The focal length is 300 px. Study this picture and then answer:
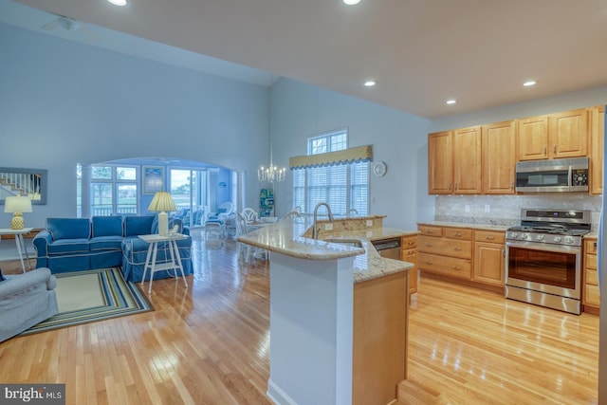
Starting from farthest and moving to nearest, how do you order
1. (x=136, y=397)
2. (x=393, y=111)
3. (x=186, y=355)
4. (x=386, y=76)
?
1. (x=393, y=111)
2. (x=386, y=76)
3. (x=186, y=355)
4. (x=136, y=397)

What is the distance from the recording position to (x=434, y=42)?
2564 millimetres

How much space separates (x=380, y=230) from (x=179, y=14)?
10.2ft

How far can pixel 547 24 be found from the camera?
227cm

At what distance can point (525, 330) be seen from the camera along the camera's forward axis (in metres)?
3.01

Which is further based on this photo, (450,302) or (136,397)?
(450,302)

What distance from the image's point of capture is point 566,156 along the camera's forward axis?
145 inches

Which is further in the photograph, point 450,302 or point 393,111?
point 393,111

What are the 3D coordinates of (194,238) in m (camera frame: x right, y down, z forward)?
(-3.42, 1.13, 9.44)

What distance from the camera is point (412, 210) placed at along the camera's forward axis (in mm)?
5641

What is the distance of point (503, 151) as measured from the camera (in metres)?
4.20

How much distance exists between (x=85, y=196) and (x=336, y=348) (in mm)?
7670

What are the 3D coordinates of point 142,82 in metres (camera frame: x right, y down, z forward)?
(-3.99, -2.97, 7.45)

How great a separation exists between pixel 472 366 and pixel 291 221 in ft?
7.11

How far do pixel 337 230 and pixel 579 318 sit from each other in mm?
2815

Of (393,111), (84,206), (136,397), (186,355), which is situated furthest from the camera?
(84,206)

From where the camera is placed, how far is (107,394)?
2039 millimetres

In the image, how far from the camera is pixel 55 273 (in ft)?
16.4

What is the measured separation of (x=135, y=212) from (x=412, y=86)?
9504 mm

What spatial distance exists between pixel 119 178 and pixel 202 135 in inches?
142

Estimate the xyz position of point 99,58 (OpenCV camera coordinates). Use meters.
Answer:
(-4.73, -3.33, 6.93)

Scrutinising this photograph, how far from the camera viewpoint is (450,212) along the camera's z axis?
5062mm
